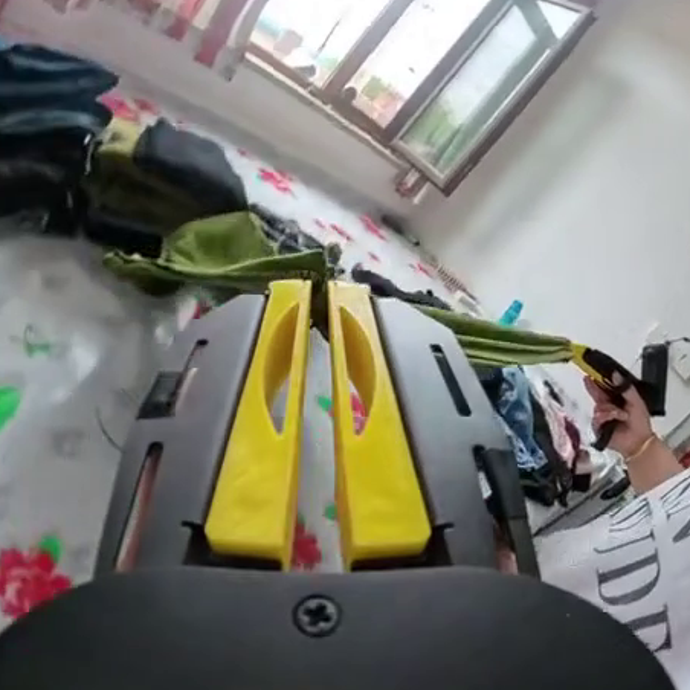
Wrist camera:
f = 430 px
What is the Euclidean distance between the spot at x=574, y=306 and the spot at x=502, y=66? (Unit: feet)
About 5.7 feet
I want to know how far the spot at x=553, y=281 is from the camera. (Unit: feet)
About 7.8 feet
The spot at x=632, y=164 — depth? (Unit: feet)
About 6.7 feet
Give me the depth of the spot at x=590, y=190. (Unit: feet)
About 7.3 feet
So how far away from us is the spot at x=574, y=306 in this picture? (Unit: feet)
About 7.6 feet
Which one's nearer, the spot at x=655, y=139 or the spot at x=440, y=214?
The spot at x=655, y=139
